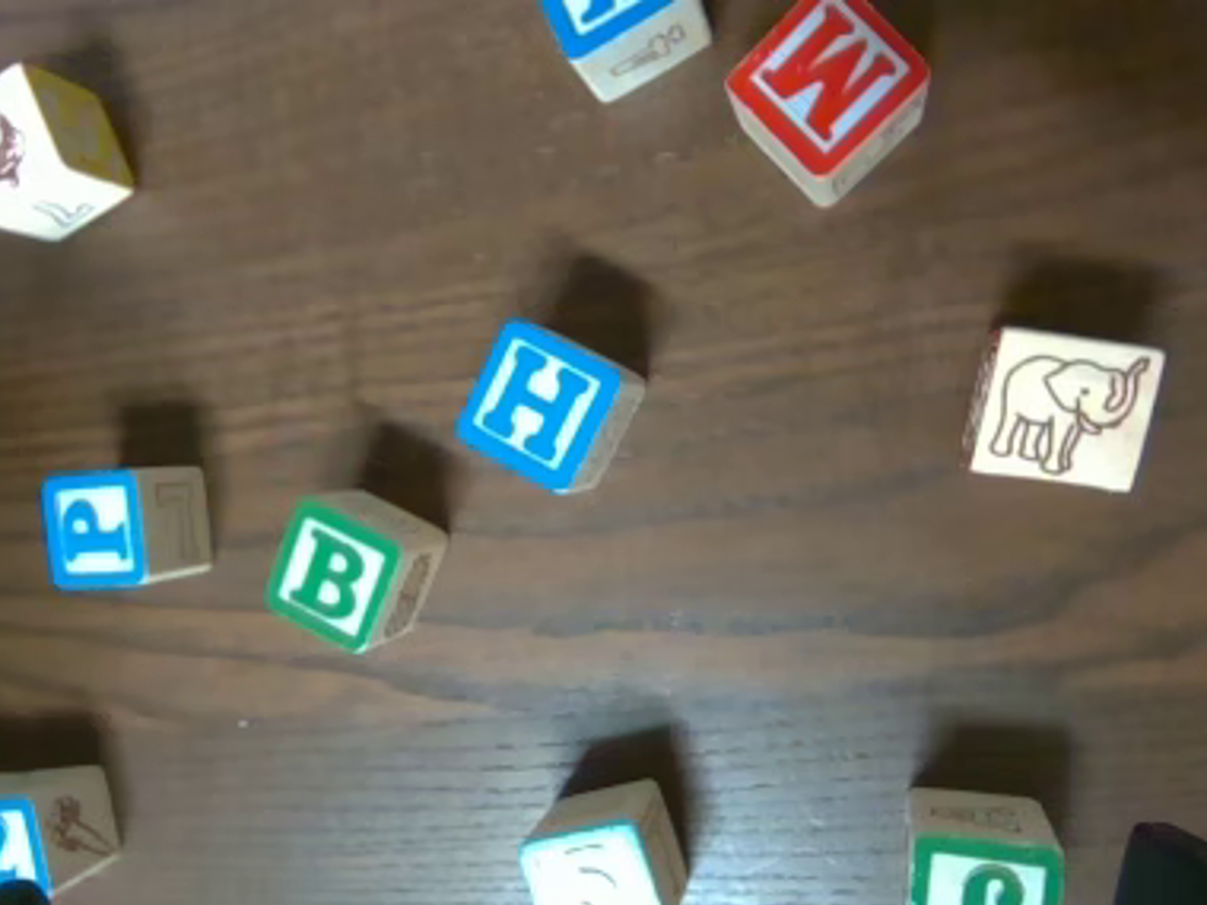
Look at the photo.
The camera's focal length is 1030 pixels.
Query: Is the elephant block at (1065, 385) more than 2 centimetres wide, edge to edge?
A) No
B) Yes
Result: B)
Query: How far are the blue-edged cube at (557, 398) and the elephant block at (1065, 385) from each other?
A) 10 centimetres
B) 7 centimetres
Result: A)
